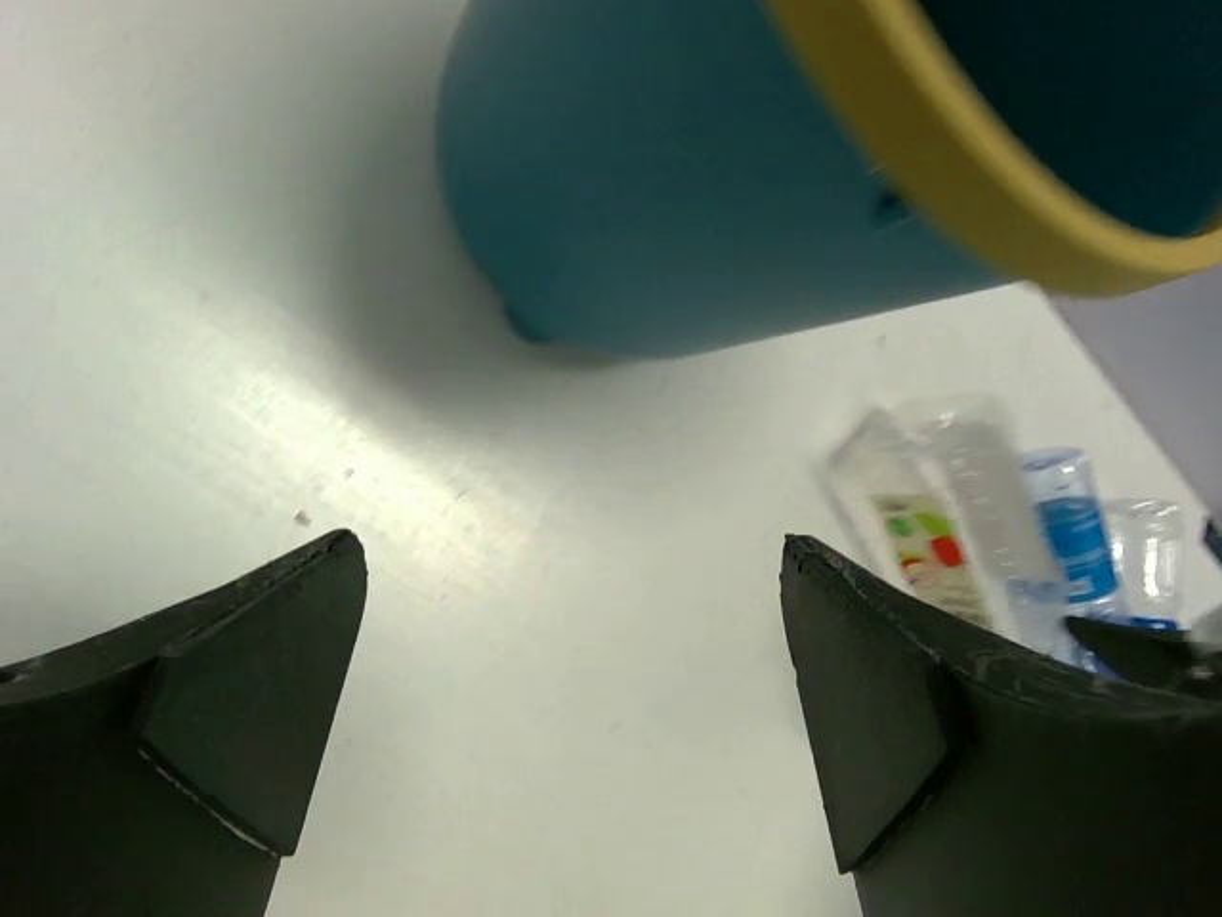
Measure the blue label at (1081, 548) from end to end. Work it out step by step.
Real span ~ 7.6 cm
Endpoints: (1064, 496), (1098, 596)
Span in pixels = sqrt((1098 - 1064)**2 + (596 - 496)**2) = 106 px
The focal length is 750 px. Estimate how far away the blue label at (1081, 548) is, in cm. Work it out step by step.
Distance = focal length * real span / span in pixels = 750 * 7.6 / 106 = 53.8 cm
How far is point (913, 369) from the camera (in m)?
0.551
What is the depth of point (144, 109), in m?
0.319
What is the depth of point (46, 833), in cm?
6.6
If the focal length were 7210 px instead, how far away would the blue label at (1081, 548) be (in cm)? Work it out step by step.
Distance = focal length * real span / span in pixels = 7210 * 7.6 / 106 = 516.9 cm
